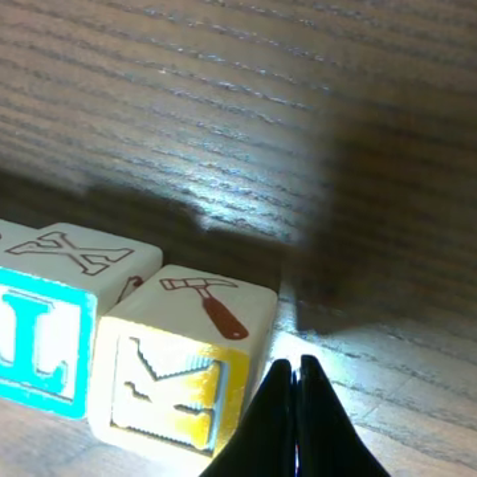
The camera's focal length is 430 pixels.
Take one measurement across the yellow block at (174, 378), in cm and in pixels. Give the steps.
Actual span ≈ 3.7 cm
Edges: (160, 441), (199, 271)
Span in pixels = √((199 - 160)² + (441 - 271)²) = 174 px
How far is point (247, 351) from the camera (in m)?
0.078
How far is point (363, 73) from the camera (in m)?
0.089
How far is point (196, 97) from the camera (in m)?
0.096
